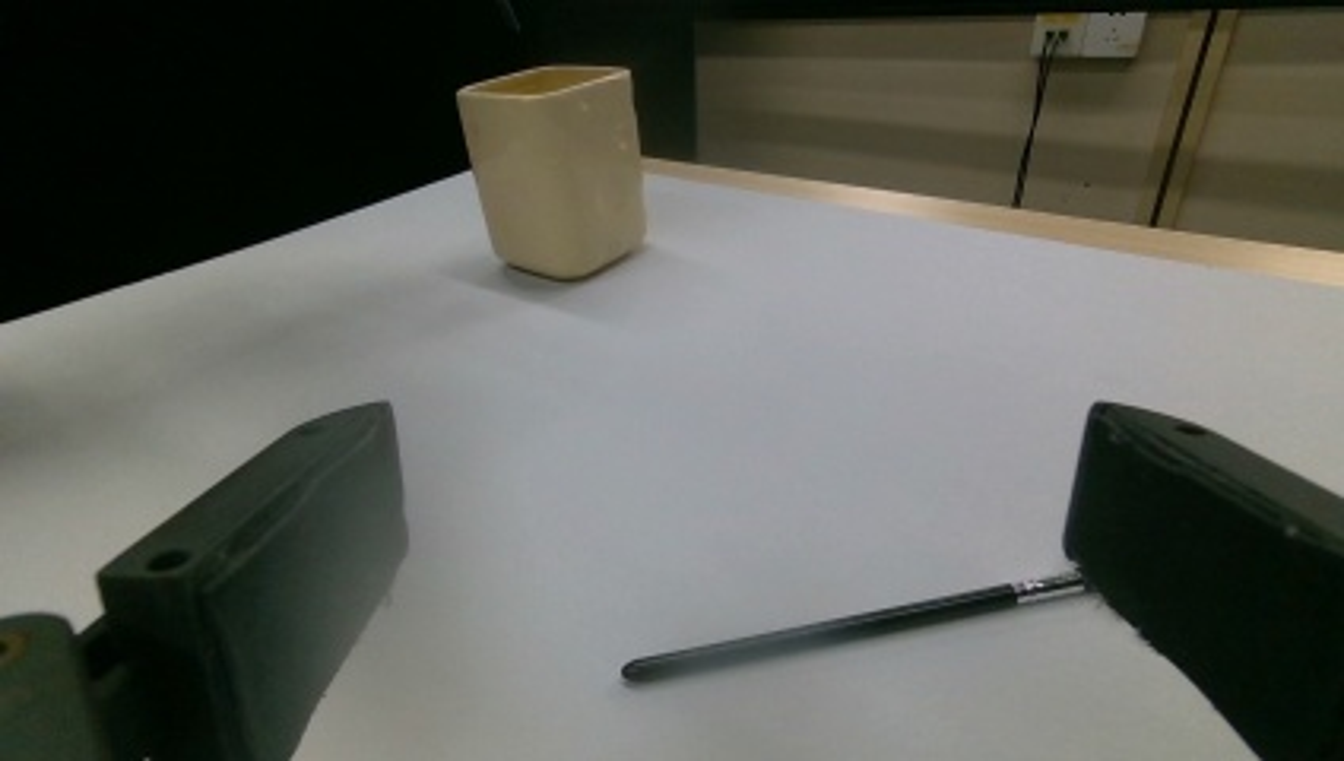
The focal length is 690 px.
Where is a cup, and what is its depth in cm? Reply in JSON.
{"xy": [546, 118], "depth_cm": 36.4}
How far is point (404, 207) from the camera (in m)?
0.599
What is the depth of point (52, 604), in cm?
23.7
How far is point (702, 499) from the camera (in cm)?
25.1
